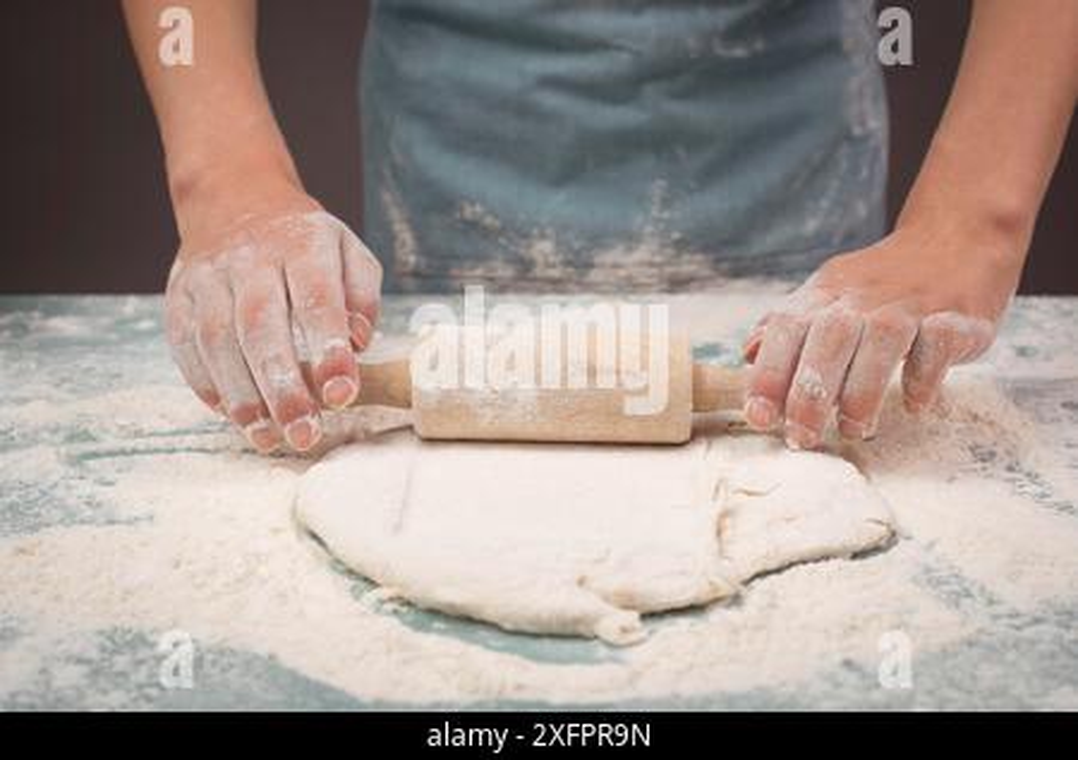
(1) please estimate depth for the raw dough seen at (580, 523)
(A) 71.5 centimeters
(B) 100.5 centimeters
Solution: (B) 100.5 centimeters
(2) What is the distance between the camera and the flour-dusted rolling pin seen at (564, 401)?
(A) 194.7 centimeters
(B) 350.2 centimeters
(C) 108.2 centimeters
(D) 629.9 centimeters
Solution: (C) 108.2 centimeters
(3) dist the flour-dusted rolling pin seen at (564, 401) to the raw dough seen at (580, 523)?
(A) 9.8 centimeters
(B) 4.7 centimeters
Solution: (A) 9.8 centimeters
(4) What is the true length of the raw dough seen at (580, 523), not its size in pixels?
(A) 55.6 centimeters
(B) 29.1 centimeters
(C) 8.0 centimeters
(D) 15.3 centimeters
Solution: (B) 29.1 centimeters
